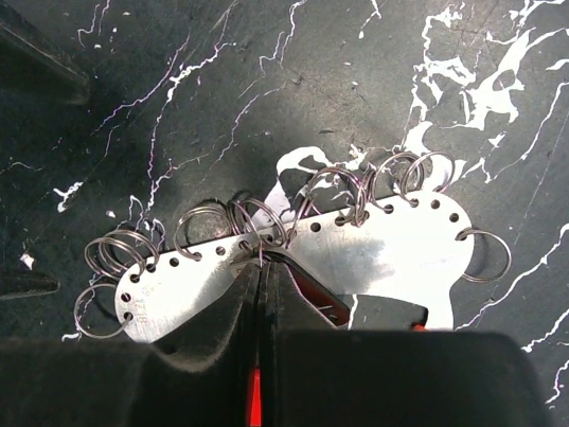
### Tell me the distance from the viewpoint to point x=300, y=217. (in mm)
I'd estimate 170 mm.

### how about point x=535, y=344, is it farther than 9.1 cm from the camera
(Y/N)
Y

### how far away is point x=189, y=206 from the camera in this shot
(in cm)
Maybe 17.1 cm.

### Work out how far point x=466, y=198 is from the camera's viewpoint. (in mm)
About 168 mm.

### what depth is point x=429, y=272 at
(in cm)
Point x=429, y=272 sits about 17.1 cm away.

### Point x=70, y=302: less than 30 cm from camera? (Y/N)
Y

